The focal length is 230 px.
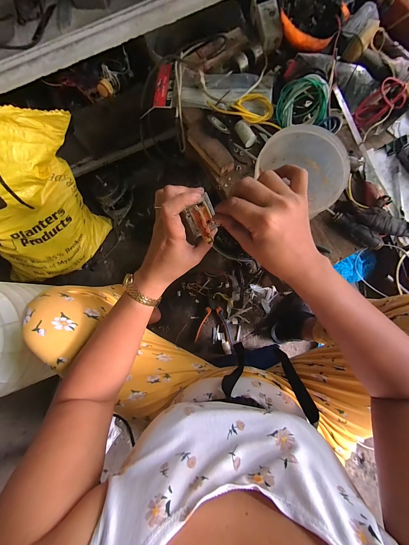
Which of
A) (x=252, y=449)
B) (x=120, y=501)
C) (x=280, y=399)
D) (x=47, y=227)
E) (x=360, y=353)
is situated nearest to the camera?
(x=120, y=501)

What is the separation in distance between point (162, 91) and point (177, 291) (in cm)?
56.8

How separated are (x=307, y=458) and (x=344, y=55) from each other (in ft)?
2.385

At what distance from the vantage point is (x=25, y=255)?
675 millimetres

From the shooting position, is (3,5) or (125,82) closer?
(3,5)

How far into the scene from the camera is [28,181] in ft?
1.687

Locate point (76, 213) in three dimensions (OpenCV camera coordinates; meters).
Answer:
(-0.385, -0.176, 0.687)

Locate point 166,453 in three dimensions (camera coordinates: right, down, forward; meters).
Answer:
(-0.039, 0.185, 0.234)

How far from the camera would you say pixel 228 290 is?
805 mm

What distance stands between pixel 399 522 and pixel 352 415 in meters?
0.227

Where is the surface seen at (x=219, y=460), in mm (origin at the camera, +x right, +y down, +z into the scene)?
(15, 183, 223)

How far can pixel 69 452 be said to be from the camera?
0.236m

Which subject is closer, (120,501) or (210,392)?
(120,501)

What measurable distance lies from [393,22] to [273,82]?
0.910ft

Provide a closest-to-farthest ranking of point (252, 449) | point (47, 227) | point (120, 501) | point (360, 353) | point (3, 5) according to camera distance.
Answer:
1. point (120, 501)
2. point (252, 449)
3. point (360, 353)
4. point (3, 5)
5. point (47, 227)

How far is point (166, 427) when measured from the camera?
259mm

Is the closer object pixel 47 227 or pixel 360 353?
pixel 360 353

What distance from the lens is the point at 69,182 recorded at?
643 mm

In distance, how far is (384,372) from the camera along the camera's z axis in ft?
0.873

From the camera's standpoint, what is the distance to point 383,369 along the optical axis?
0.265 m

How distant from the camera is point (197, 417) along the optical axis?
0.862ft

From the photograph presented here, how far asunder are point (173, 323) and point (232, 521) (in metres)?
0.647

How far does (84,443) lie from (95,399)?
7.1 centimetres
